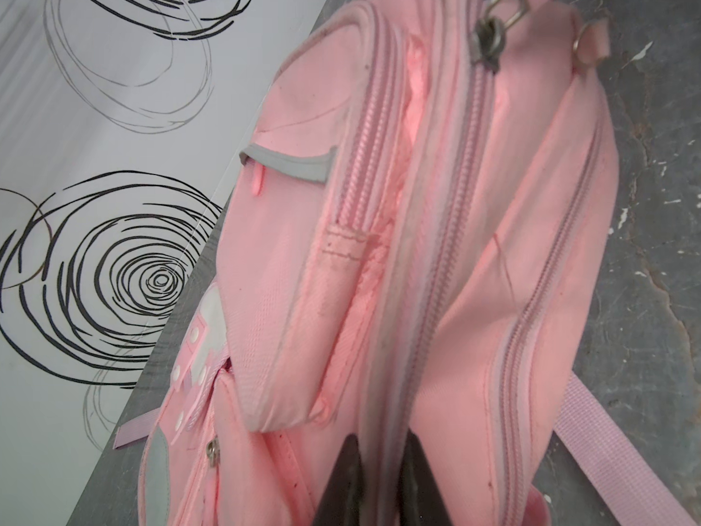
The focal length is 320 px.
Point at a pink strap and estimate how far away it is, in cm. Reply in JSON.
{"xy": [649, 512], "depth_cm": 15.1}
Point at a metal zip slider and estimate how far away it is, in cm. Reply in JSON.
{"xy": [488, 36], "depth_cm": 8.1}
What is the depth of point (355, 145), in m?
0.10
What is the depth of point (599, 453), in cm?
16.8
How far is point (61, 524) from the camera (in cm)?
48.0
